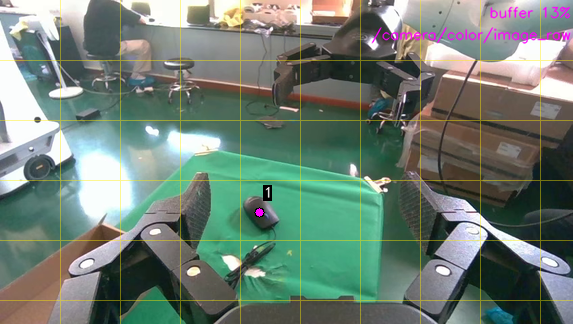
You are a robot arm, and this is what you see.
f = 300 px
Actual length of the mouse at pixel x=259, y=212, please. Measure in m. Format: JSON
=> {"estimate_m": 0.093}
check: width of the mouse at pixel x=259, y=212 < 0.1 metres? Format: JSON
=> {"estimate": true}
